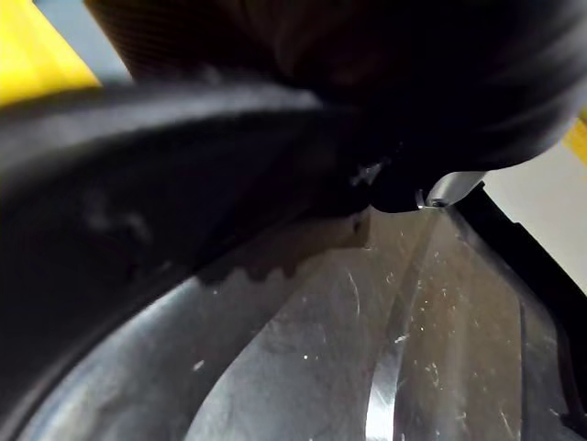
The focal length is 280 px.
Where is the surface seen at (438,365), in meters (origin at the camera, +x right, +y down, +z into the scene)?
(0.062, 0.060, 0.124)

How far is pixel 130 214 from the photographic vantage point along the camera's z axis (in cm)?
9.0

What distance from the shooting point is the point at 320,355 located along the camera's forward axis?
102 millimetres

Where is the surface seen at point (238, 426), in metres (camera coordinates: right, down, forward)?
(-0.018, 0.057, 0.081)

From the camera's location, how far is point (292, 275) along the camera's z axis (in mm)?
111

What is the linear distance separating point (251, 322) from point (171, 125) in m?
0.070

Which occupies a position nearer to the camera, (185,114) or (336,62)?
(336,62)

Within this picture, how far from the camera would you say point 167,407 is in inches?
3.10

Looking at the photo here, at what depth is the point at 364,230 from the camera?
0.133 metres

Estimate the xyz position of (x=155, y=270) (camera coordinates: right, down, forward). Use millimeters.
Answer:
(-48, 13, 92)

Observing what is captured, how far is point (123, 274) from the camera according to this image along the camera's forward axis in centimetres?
8.8

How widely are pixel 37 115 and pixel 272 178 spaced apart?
73 mm

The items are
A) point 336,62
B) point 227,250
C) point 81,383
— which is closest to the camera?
point 336,62

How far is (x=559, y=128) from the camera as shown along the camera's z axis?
53 mm

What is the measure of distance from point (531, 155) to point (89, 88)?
0.431 ft

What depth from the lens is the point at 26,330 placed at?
70mm

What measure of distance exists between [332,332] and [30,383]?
0.295 ft

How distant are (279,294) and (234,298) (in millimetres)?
17

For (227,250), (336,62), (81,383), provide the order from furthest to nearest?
(227,250) → (81,383) → (336,62)

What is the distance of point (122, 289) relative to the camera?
0.284 ft

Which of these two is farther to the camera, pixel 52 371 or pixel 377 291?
pixel 377 291
